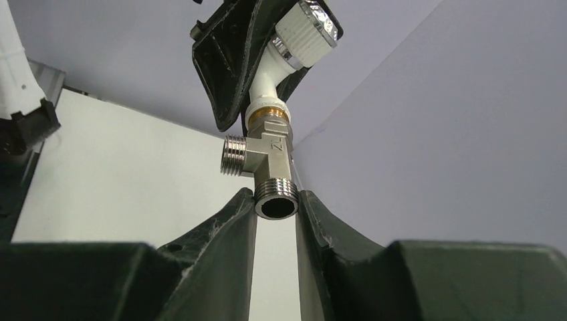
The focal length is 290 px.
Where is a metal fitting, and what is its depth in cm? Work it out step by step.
Position in the image: (257, 155)
Edge pixels: (220, 168), (290, 161)
Size in pixels = sqrt((290 - 220)^2 + (168 - 161)^2) = 70 px
True size ≈ 3.6 cm
Depth = focal length * true size / size in pixels = 290 * 3.6 / 70 = 14.9 cm
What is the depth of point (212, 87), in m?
0.211
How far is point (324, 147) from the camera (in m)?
1.000
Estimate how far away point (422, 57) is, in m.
0.776
